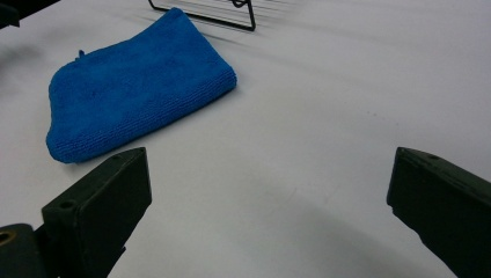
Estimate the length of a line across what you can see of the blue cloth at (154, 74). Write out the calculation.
True size: about 15.8 cm
Endpoints: (51, 123), (211, 47)
Size in pixels = sqrt((211 - 51)^2 + (123 - 47)^2) = 177 px
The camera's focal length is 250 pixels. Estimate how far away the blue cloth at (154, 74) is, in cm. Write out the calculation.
Depth = focal length * true size / size in pixels = 250 * 15.8 / 177 = 22.3 cm
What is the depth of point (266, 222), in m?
0.142
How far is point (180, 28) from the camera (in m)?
0.276
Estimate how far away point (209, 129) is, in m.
0.198
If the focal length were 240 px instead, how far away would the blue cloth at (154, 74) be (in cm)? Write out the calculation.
Depth = focal length * true size / size in pixels = 240 * 15.8 / 177 = 21.4 cm
